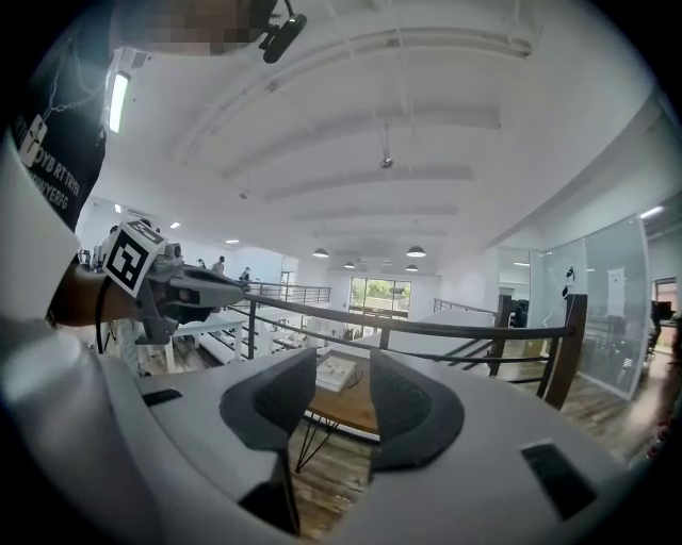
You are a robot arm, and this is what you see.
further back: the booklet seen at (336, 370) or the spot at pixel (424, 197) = the spot at pixel (424, 197)
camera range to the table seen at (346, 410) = 0.55 m
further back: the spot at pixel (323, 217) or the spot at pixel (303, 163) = the spot at pixel (323, 217)
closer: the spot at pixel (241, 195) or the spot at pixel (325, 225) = the spot at pixel (241, 195)
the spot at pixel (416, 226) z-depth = 5.43 m
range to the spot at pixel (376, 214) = 4.96 m
